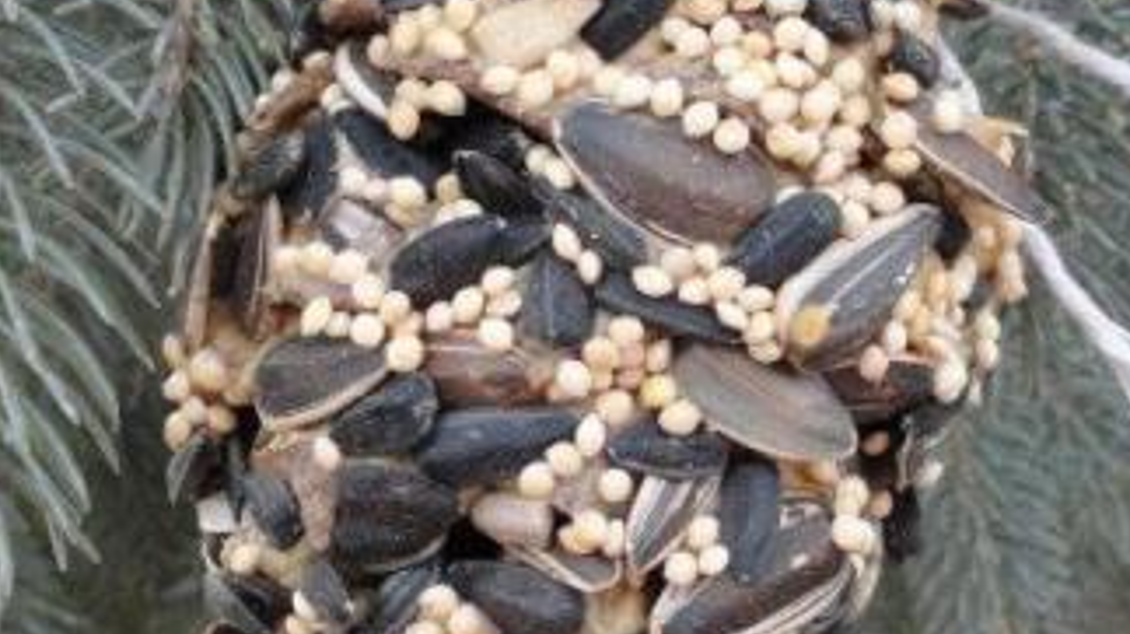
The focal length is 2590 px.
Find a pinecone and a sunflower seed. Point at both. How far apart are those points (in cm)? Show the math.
Pinecone: at (585, 295), depth ≈ 17.4 cm
Sunflower seed: at (662, 173), depth ≈ 17.2 cm
Offset in the image plane ≈ 1.0 cm
Depth offset = 17.4 - 17.2 = 0.2 cm
Total distance = √(offset in the image plane² + depth offset²) = √(1.0² + 0.2²) = 1.0 cm
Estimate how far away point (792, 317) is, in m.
0.174
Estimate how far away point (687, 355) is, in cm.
17.5
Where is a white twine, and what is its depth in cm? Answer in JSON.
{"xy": [1128, 78], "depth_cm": 18.2}
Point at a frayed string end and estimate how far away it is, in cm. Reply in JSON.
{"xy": [1114, 338], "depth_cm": 18.0}
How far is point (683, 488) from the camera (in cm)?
17.3
